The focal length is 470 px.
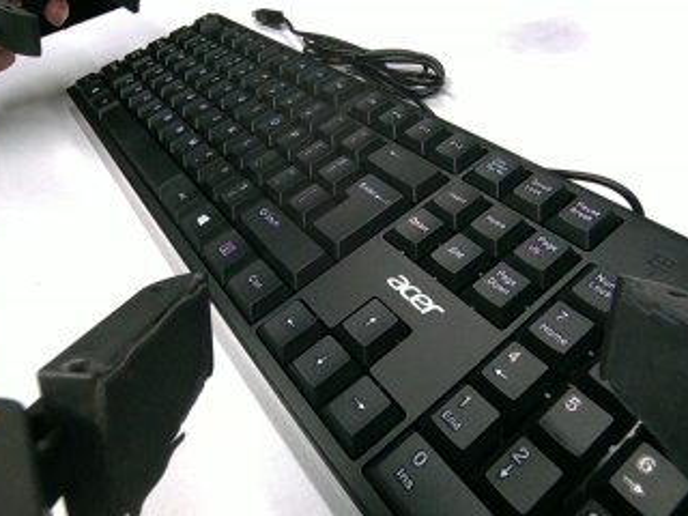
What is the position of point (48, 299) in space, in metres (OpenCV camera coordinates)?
(-0.134, 0.019, 0.214)

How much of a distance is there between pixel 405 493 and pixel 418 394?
2.6cm

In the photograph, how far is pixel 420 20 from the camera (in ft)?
1.07

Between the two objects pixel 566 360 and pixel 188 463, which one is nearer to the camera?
pixel 566 360

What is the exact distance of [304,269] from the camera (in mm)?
168

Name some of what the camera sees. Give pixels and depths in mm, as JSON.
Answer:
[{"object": "keyboard", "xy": [355, 203], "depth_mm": 182}]

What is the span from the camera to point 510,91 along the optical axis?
0.25m

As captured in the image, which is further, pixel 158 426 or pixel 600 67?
pixel 600 67

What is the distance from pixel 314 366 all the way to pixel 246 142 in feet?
0.43

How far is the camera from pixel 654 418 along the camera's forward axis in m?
0.08

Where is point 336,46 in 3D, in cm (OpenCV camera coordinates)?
(-0.5, -14.2, 31.3)

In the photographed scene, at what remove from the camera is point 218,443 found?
15.0 centimetres

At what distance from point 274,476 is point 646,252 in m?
0.13

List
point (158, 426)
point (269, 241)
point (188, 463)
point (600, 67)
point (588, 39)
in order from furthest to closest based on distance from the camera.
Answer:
1. point (588, 39)
2. point (600, 67)
3. point (269, 241)
4. point (188, 463)
5. point (158, 426)

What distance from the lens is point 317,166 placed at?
0.21 m

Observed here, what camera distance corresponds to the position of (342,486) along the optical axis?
125mm

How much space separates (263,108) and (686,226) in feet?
0.65

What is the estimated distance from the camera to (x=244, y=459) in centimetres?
14.5
